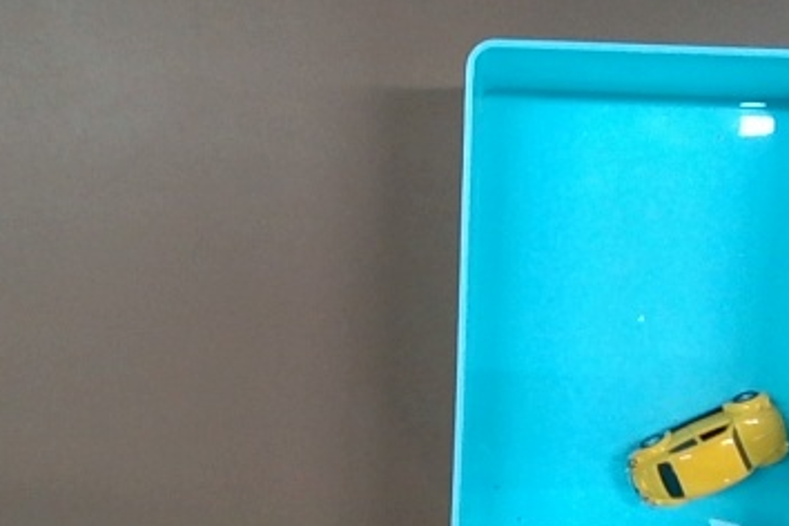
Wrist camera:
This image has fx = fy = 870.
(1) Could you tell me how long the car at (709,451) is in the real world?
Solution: Approximately 10.3 cm
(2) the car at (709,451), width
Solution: Approximately 4.7 cm
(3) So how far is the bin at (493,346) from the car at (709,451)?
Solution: Approximately 15.5 cm
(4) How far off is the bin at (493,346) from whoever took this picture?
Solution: Approximately 58.3 cm
